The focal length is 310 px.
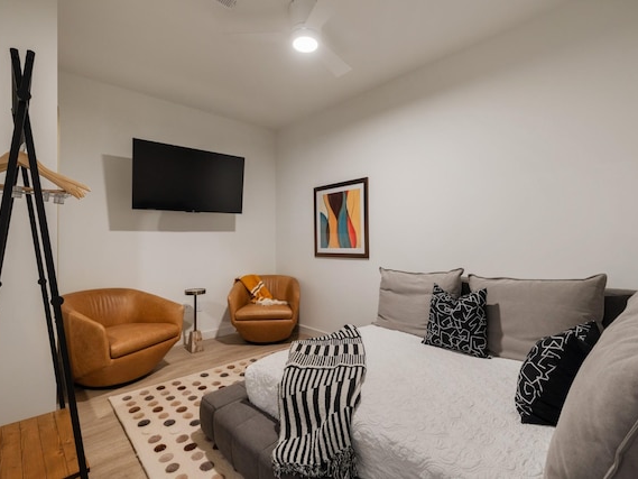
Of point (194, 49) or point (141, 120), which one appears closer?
point (194, 49)

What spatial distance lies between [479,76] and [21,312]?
3544 millimetres

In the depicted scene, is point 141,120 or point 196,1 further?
point 141,120

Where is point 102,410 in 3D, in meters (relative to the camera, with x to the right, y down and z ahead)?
(-1.55, 1.23, 2.30)

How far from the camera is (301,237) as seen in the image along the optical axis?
4187 millimetres

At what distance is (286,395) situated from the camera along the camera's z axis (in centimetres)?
148

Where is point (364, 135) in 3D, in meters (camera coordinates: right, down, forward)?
(0.50, -1.12, 3.36)

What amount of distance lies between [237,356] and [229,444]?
1.76m

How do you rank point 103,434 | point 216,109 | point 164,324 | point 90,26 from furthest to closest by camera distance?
point 216,109 → point 164,324 → point 90,26 → point 103,434

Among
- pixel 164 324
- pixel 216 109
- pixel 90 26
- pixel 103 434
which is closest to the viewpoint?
pixel 103 434

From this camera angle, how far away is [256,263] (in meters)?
4.41

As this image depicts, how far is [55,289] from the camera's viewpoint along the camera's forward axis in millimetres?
1221

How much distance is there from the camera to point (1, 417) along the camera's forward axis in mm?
1810

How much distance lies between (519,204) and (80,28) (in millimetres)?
3553

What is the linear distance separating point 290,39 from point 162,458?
2844 millimetres

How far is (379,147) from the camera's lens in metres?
3.22

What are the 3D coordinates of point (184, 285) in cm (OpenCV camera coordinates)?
(-159, 55, 377)

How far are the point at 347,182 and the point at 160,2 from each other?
2.17m

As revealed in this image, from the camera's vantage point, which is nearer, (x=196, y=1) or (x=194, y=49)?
(x=196, y=1)

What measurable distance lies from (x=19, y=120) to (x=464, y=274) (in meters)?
2.82

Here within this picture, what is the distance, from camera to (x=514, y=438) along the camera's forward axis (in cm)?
110

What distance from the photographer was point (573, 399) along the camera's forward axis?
836 millimetres

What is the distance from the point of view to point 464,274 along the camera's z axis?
259cm
